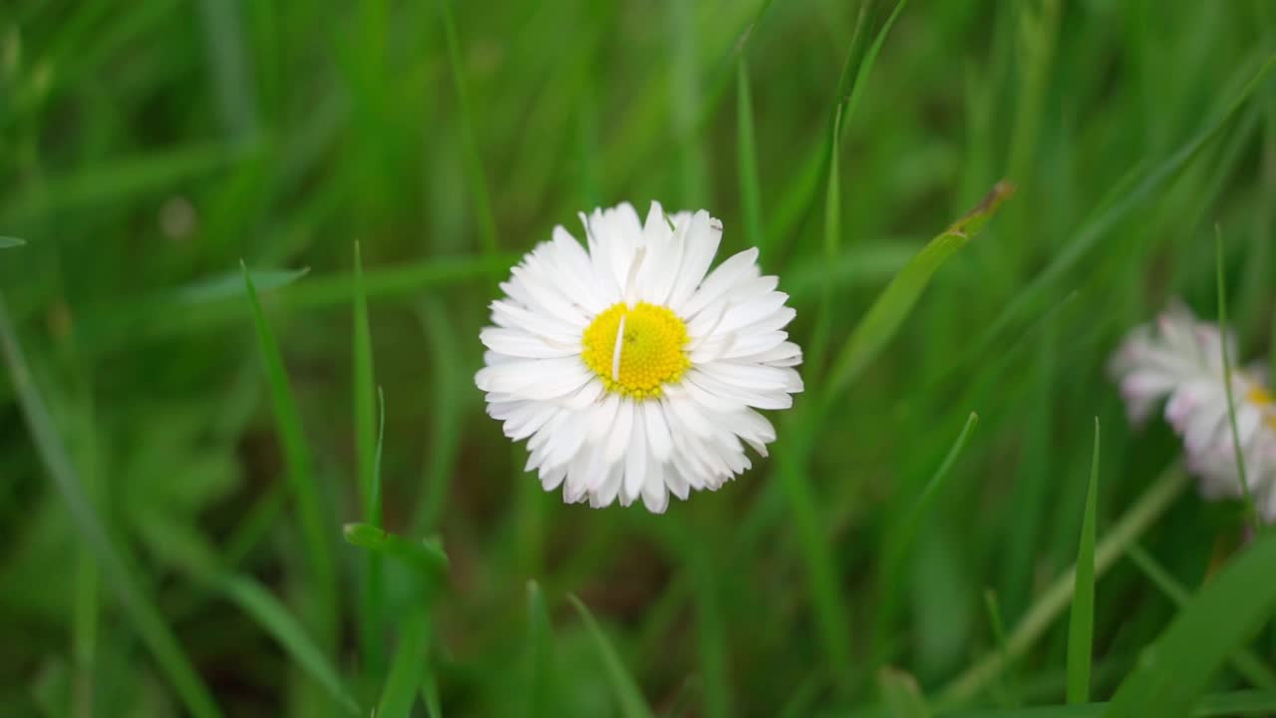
gripper opening for the white daisy seen at (638, 358):
2.4 cm
measured depth of the yellow pollen disc seen at (637, 349):
9.4 cm
